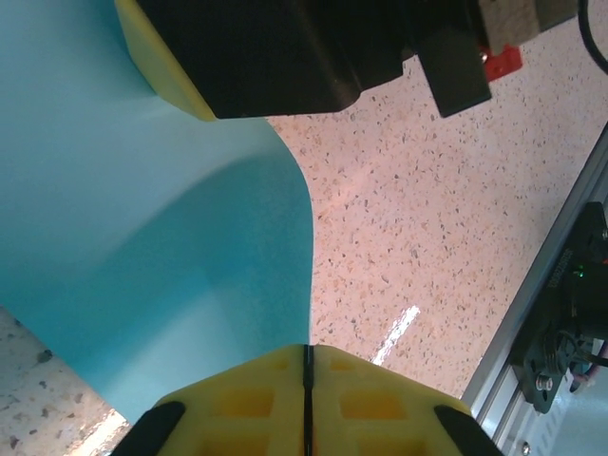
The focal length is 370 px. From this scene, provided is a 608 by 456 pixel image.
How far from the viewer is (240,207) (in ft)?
0.457

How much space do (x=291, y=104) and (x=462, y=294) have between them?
18.8 centimetres

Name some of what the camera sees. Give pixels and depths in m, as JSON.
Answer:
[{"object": "aluminium rail", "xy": [525, 295], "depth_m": 0.283}, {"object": "sheet", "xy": [143, 238], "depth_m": 0.119}]

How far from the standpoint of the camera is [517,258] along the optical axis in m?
0.272

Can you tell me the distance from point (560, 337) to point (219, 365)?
27.4 centimetres

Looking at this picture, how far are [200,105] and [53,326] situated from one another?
0.248ft

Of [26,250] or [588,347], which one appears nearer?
[26,250]

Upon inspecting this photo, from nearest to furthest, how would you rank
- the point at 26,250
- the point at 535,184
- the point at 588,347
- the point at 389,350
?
the point at 26,250
the point at 389,350
the point at 535,184
the point at 588,347

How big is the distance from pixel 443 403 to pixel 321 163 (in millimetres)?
116

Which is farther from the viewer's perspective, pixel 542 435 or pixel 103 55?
pixel 542 435

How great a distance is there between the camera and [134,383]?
118 mm

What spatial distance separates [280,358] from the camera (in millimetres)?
80

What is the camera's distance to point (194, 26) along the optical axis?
0.262ft

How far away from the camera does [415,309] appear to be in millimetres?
202

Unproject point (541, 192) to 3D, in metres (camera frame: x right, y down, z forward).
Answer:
(0.192, -0.028, 0.296)

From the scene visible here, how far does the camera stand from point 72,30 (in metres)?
0.106

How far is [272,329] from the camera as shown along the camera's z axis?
0.149 m

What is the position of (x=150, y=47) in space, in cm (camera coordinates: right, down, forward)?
(-3.6, -4.3, 8.7)
